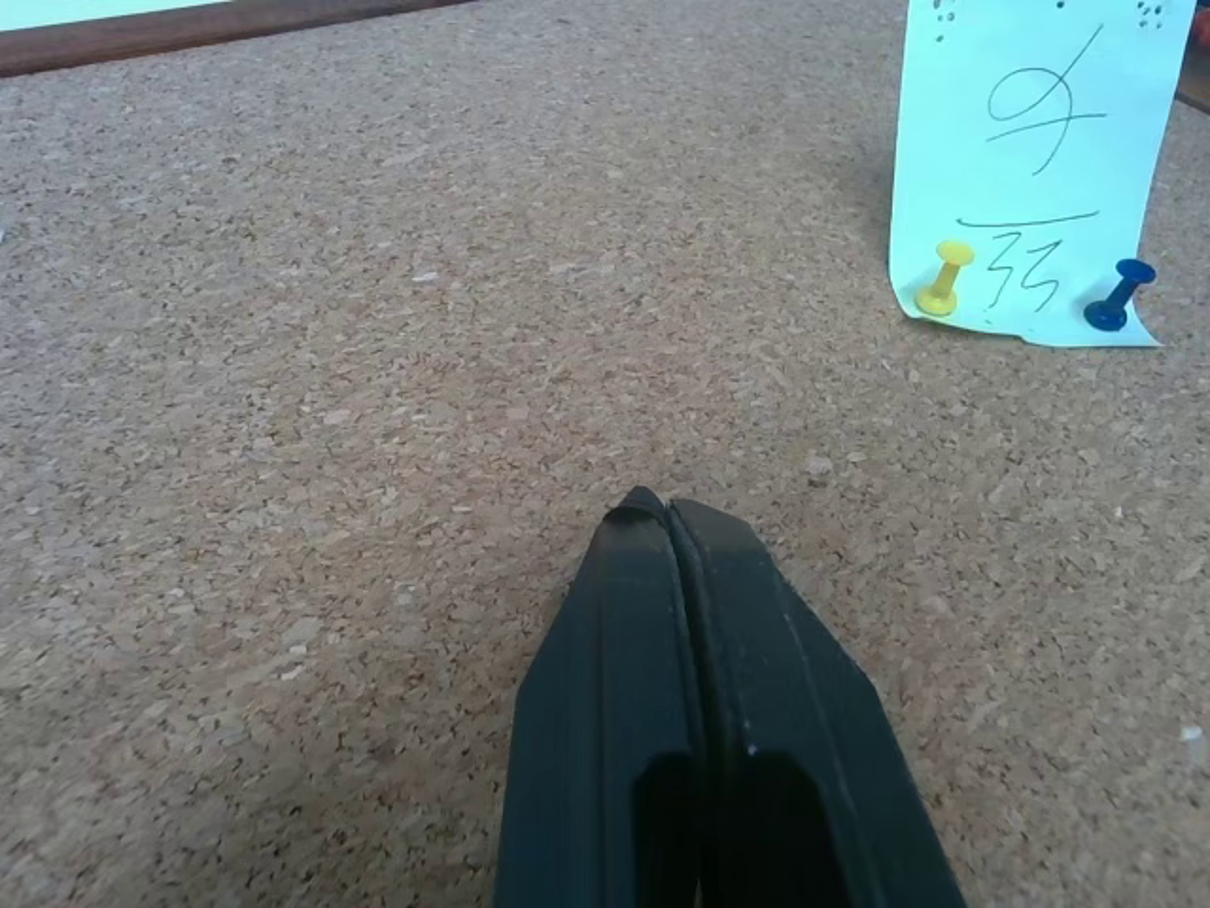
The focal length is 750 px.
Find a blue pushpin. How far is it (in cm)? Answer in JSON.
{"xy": [1106, 316], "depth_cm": 14.6}
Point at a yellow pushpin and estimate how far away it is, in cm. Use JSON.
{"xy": [938, 301], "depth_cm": 14.4}
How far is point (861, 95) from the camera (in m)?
0.199
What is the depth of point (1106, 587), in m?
0.108
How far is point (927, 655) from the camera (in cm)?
9.9
